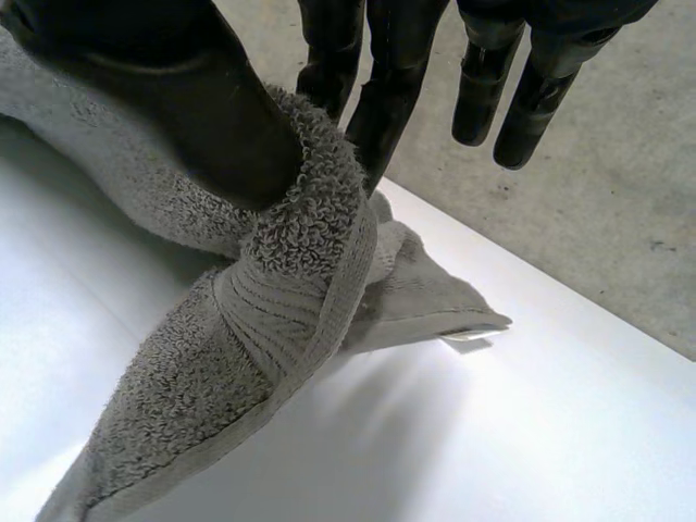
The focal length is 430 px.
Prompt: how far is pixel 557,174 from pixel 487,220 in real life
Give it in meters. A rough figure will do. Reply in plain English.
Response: Looks like 0.11 metres.

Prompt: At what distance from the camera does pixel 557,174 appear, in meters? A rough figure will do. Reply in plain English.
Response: It's about 0.59 metres away.

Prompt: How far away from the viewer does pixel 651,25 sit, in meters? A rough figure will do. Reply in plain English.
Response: Approximately 0.50 metres.

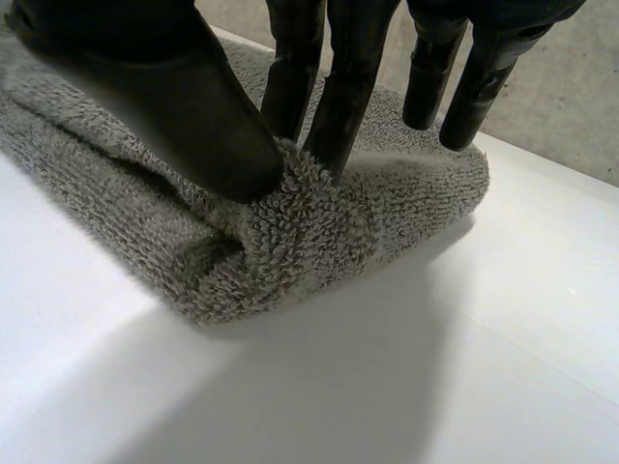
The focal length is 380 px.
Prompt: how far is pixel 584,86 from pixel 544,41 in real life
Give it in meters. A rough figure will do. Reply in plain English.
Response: Looks like 0.09 metres.

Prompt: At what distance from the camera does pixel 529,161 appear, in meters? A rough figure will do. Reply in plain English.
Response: It's about 0.54 metres away.

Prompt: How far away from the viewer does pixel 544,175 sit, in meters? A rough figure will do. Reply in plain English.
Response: Approximately 0.50 metres.

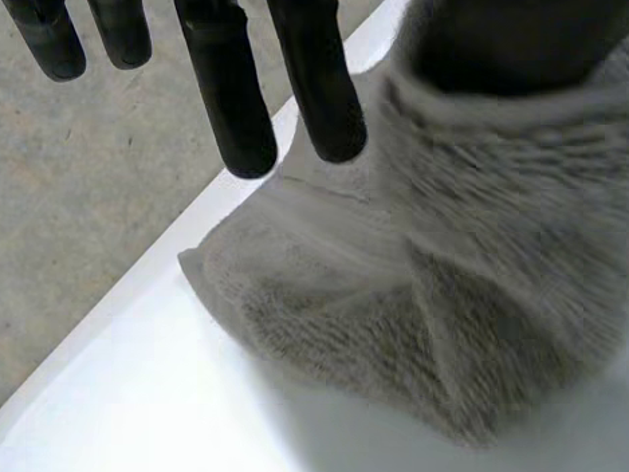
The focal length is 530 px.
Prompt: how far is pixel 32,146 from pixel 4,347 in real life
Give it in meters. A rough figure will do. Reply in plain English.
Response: Looks like 0.22 metres.

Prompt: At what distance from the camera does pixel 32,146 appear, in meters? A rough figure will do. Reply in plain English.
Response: It's about 0.54 metres away.

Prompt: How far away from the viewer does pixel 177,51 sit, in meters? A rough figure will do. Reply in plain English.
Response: Approximately 0.59 metres.

